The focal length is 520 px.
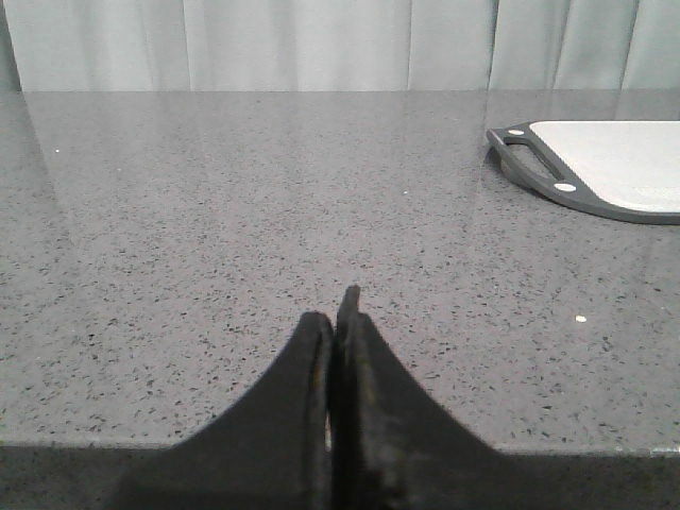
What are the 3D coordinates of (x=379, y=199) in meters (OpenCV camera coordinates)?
(0.030, -0.025, 0.400)

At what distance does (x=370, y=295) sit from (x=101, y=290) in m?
0.147

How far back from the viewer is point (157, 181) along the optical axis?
1.445 ft

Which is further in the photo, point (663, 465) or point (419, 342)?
point (419, 342)

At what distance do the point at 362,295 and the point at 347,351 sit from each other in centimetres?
17.4

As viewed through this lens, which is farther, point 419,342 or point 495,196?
point 495,196

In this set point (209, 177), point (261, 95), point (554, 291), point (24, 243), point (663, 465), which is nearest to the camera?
point (663, 465)

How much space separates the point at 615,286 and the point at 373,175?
0.218m

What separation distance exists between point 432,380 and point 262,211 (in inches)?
7.98

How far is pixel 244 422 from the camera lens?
7.2cm

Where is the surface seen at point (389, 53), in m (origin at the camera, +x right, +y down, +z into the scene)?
(0.070, -0.255, 0.751)

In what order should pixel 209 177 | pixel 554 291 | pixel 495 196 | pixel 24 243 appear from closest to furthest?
pixel 554 291, pixel 24 243, pixel 495 196, pixel 209 177

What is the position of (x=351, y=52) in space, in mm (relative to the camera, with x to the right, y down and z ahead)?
(15, -258, 753)

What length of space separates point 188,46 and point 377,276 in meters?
0.593

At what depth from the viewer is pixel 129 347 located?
9.52 inches

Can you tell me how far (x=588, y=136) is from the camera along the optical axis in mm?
523

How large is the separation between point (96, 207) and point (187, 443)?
14.42 inches

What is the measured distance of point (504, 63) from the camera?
2.454 feet

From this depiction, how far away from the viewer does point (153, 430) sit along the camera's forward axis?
0.198 metres

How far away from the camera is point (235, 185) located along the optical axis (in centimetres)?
43.1

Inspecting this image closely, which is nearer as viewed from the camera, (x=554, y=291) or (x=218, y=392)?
(x=218, y=392)

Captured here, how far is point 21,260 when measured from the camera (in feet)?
1.042

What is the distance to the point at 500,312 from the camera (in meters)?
0.264
